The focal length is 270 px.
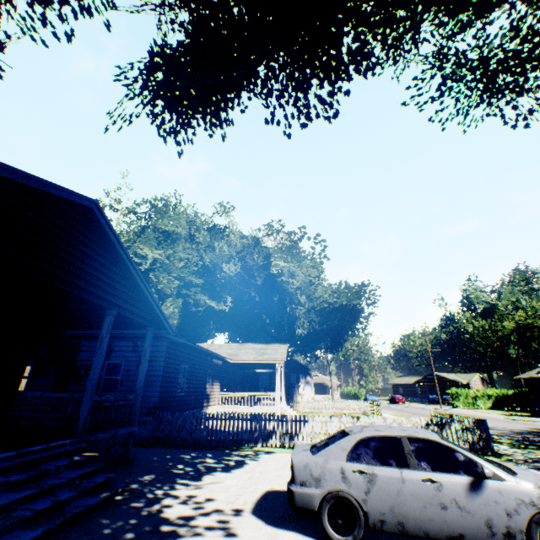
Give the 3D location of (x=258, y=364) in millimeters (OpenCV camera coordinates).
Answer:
(-1105, 9212, 26203)

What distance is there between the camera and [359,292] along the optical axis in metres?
28.4

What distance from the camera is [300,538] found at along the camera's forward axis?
14.9 feet

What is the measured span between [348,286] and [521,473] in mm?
24819

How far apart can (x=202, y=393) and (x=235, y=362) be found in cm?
555

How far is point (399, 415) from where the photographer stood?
2719cm

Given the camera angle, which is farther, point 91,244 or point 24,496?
point 91,244

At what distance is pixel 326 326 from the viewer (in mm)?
31047

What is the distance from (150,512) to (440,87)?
17.1 m

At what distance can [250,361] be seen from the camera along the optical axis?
2225cm

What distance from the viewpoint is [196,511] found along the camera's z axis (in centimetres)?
550

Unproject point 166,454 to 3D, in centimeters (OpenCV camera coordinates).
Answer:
(-391, 698, 1023)

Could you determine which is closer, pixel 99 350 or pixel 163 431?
pixel 99 350

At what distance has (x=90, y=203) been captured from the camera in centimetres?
690

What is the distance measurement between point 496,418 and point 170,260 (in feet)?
123

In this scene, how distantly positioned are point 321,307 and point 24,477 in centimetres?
2852

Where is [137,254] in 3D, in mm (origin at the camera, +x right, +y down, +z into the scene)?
(-13574, -1594, 27578)

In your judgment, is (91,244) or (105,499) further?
(91,244)

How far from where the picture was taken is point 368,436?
505 cm

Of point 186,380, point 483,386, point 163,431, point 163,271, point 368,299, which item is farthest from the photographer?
point 483,386

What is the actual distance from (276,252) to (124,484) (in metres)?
25.8

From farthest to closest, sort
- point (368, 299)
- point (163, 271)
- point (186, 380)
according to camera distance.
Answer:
point (163, 271)
point (368, 299)
point (186, 380)

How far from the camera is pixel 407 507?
434 cm
